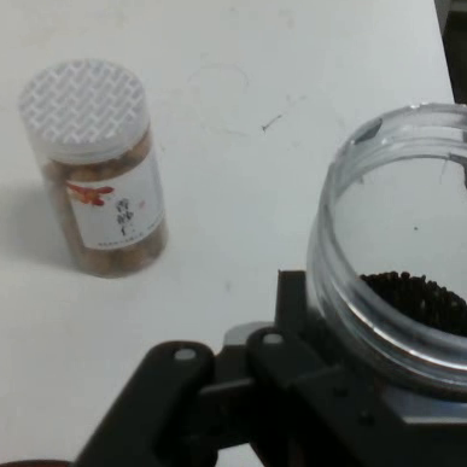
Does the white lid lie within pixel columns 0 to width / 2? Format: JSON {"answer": "yes"}
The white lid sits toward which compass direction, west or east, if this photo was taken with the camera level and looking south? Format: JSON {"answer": "east"}
